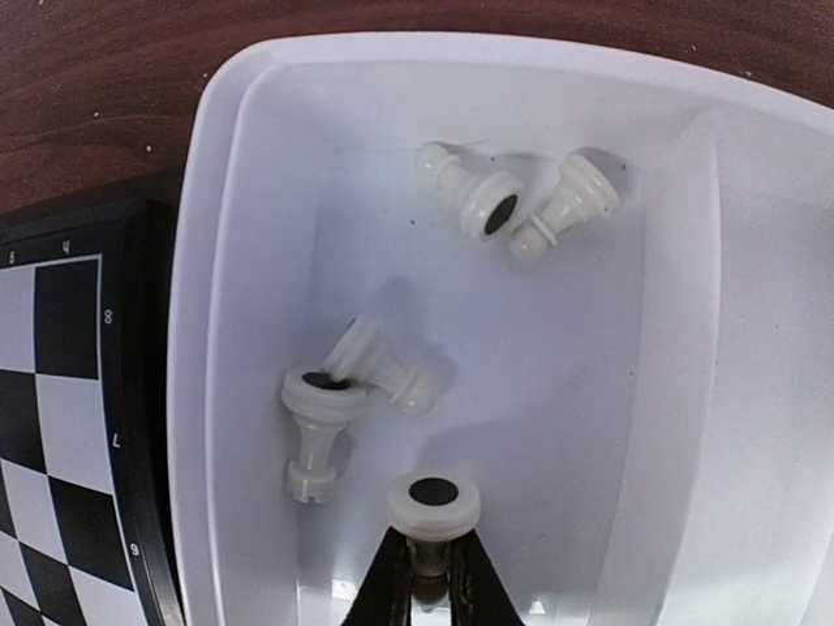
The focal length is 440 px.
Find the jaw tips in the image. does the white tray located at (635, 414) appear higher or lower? Higher
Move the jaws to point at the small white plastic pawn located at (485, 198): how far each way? 0.4 in to the right and 2.9 in up
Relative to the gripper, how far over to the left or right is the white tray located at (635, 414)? 1.8 in to the right
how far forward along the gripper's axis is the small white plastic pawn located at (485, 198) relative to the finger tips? Roughly 0.9 in
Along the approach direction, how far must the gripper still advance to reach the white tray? Roughly 0.4 in
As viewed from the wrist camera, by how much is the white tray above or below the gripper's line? 1.1 in up
